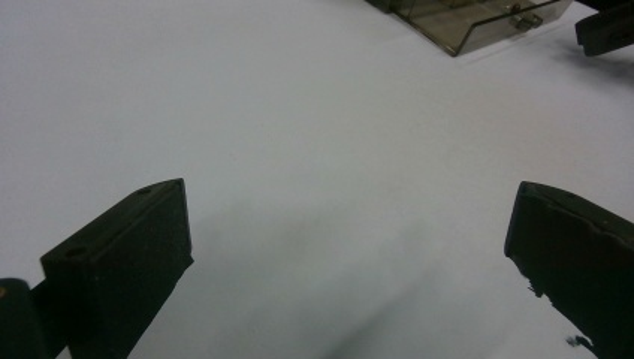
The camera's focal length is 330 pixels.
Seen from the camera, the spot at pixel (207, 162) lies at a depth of 170 mm.
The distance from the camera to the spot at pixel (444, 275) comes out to 151 mm.
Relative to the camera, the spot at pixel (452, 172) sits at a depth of 195 mm.
